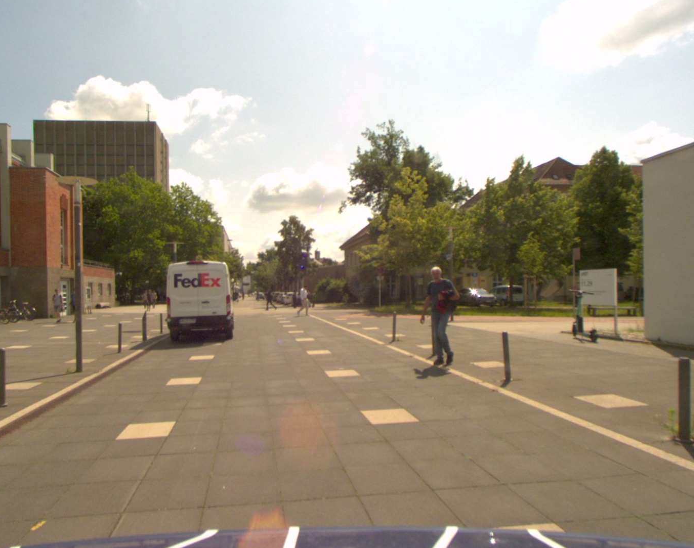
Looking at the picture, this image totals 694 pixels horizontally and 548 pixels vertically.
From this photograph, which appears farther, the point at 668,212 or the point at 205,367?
the point at 668,212

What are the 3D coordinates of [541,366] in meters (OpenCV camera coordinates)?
(3.65, 1.80, 9.45)

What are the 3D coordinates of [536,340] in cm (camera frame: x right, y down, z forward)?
(511, 188, 1363)

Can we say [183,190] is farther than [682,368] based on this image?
Yes

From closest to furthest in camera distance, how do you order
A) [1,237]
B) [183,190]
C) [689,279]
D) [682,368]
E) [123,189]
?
[682,368] < [689,279] < [1,237] < [123,189] < [183,190]

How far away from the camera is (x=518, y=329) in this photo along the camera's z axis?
1735 cm

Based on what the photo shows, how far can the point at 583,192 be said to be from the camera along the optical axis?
162 feet

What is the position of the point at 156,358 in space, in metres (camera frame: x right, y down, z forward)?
(-4.96, 2.18, 11.35)

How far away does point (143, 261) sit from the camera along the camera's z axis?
183ft

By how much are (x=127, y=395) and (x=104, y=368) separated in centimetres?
306

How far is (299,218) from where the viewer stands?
164ft

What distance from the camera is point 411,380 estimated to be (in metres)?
8.51

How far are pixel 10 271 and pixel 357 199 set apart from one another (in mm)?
34582

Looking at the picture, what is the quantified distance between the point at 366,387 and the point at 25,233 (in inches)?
1044

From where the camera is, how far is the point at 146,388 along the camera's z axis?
7.85m

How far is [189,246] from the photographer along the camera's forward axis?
233ft

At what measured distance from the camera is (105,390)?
7.74 meters

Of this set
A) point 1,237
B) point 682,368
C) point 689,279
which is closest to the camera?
point 682,368

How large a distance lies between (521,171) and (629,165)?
68.4ft

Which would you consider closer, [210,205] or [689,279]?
[689,279]

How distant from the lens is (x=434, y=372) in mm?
9051

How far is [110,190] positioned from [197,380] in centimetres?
6396

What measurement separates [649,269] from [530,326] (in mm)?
7077
